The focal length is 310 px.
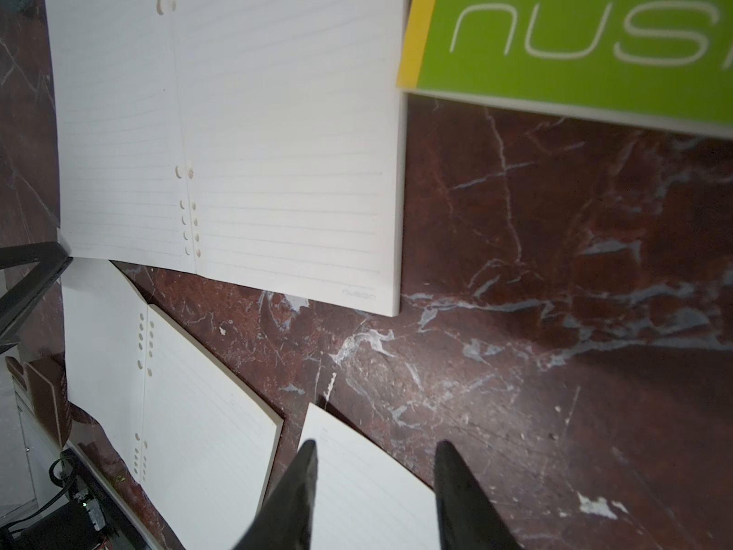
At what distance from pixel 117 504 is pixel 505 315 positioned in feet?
1.688

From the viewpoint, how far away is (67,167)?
0.952ft

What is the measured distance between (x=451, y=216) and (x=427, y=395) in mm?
78

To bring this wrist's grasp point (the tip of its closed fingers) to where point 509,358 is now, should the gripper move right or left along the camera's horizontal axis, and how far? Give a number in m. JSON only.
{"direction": "right", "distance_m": 0.054}

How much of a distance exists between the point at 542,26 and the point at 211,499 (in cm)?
34.8

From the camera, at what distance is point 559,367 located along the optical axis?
114mm

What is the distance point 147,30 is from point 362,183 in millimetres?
180

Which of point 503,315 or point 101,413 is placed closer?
point 503,315

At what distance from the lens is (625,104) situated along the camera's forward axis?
84mm

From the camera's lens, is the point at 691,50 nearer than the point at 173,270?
Yes

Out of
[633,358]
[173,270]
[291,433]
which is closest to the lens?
[633,358]

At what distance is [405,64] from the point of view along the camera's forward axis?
0.115 m

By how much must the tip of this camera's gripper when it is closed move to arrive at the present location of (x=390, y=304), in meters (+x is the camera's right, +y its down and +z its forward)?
(0.008, -0.038, 0.051)

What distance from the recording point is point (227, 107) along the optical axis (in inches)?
6.82

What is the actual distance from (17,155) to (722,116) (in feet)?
1.837

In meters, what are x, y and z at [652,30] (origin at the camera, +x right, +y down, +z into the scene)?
(0.075, -0.060, 0.079)

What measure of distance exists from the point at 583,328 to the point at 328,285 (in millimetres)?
112

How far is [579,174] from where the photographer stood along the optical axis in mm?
101

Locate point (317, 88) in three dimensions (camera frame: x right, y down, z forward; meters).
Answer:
(-0.022, -0.079, 0.142)

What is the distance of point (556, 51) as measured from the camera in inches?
3.53

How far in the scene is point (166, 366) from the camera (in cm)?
25.9

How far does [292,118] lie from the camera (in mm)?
151

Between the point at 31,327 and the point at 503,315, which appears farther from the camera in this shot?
the point at 31,327

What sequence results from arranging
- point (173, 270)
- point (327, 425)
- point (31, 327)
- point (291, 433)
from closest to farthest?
point (327, 425), point (291, 433), point (173, 270), point (31, 327)

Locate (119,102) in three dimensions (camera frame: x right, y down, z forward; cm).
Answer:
(-17.7, -11.6, 22.8)

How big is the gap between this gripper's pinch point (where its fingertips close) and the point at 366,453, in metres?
0.084

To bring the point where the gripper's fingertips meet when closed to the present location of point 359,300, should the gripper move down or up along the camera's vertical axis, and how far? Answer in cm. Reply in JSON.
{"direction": "up", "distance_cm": 3.9}
